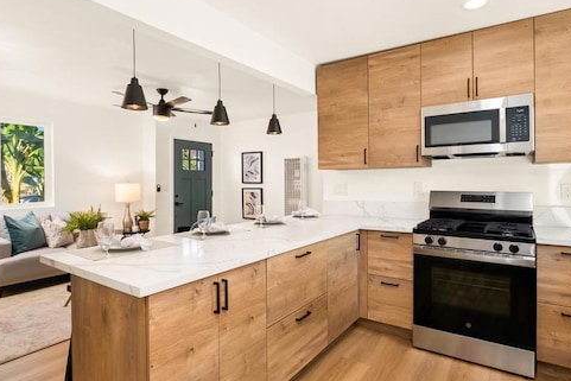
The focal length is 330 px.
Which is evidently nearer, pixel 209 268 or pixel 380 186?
pixel 209 268

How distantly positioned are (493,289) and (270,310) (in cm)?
148

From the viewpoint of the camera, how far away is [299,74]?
3.01 meters

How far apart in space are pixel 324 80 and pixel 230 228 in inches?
67.5

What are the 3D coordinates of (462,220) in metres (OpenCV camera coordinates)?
(1.41, 0.23, 2.62)

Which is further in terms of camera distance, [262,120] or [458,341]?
[262,120]

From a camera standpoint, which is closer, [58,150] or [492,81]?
[492,81]

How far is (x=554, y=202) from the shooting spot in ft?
8.10

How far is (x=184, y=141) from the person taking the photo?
6.34 m

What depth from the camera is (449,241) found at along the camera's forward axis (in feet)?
7.40

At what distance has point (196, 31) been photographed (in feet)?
6.69

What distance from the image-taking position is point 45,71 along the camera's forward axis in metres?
3.54

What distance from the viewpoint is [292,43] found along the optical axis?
269 cm

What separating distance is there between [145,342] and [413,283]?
1910 millimetres

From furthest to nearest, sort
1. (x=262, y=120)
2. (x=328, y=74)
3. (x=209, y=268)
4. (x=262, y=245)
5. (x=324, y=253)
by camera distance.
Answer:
1. (x=262, y=120)
2. (x=328, y=74)
3. (x=324, y=253)
4. (x=262, y=245)
5. (x=209, y=268)

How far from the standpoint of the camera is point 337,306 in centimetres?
244

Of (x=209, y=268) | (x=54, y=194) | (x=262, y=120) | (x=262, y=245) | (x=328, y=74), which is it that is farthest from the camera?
(x=262, y=120)

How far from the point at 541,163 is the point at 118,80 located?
415cm

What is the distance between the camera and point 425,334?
2412 mm

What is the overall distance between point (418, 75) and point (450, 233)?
51.6 inches

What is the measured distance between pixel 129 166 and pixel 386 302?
4627 millimetres

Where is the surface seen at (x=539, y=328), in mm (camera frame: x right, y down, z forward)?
(1588, 857, 2076)

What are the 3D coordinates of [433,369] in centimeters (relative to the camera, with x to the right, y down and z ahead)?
(98, 118, 222)
